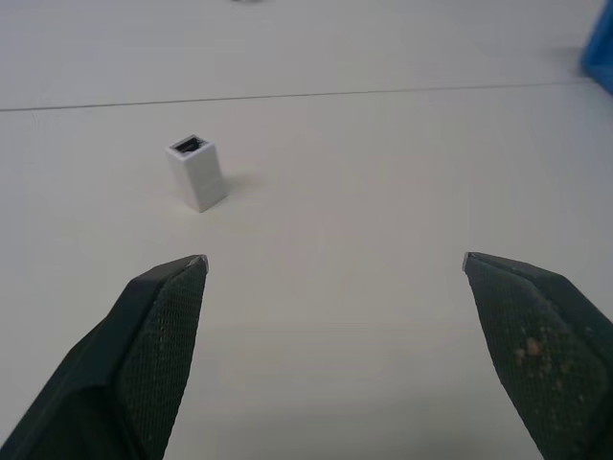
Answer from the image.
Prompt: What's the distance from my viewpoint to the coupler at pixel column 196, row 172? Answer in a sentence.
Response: The z-distance from the camera to the coupler at pixel column 196, row 172 is 7.4 in.

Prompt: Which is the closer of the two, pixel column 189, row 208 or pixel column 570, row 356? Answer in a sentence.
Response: Of pixel column 189, row 208 and pixel column 570, row 356, the one in front from the camera's view is pixel column 570, row 356.

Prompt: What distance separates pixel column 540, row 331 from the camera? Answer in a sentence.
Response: Pixel column 540, row 331 lies at roughly 2.7 in from the camera.

